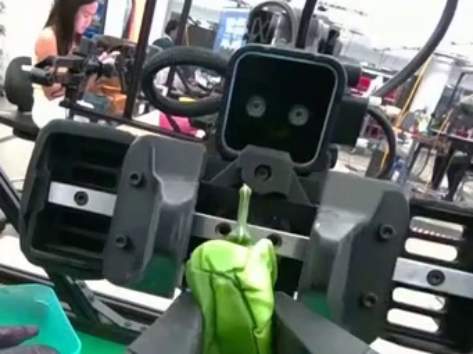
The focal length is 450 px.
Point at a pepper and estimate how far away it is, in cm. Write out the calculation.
Pixel: (233, 318)
Opposite edges: (197, 302), (273, 302)
Size in pixels = 273 - 197 = 76 px
Actual size ~ 1.7 cm
Distance from the camera = focal length * actual size / size in pixels = 450 * 1.7 / 76 = 10.1 cm
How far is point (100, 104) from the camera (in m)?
2.49
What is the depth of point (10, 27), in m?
3.97
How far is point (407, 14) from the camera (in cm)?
395.9
